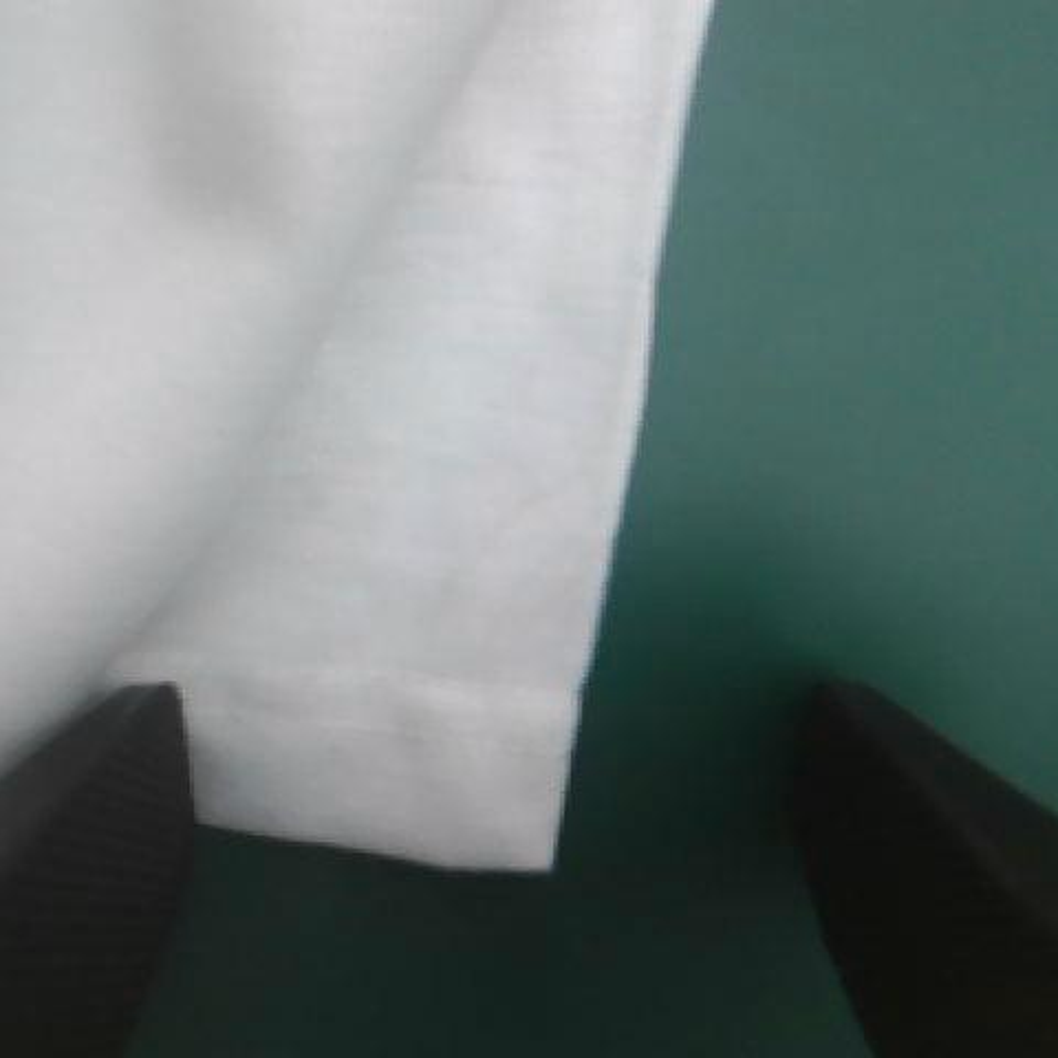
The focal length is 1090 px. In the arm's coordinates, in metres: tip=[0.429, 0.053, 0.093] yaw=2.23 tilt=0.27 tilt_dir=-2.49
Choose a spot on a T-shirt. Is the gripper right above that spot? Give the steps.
T-shirt: pixel (386, 770)
Going straight down, the gripper lands at: (485, 746)
Error right in the image ≈ -0.011 m
Error up in the image ≈ -0.003 m
Image right, in the arm's axes = (cos(yaw), sin(yaw)) = (cos(2.23), sin(2.23)) = (-0.612, 0.790)
Image up, in the arm's axes = (-sin(yaw), cos(yaw)) = (-0.790, -0.612)
Move = error right × image right + error up × image up = -0.011 × (-0.612, 0.790) + (-0.003) × (-0.790, -0.612) = (0.009, -0.007) m
New position = tip + move = (0.429, 0.053) + (0.009, -0.007) = (0.438, 0.046) m
Length of the move = √(0.009² + (-0.007)²) = 0.011 m
Lined up (within 0.02 m)? 0.011 < 0.02, so yes
